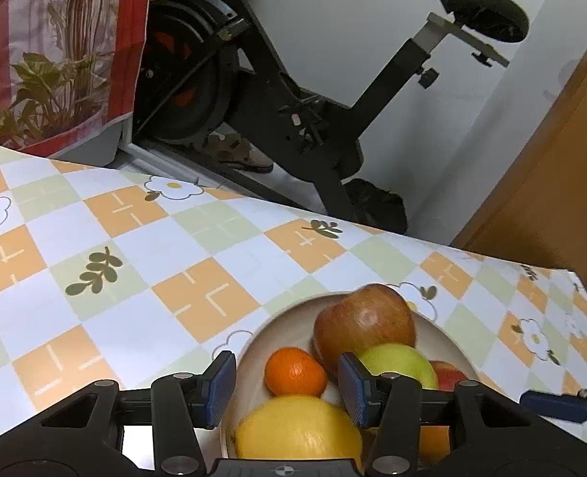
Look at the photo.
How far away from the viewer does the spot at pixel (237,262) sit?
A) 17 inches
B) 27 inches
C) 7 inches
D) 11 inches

D

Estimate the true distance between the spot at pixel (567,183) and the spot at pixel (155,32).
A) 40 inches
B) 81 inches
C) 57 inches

A

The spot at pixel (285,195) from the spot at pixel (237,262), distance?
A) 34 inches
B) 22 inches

A

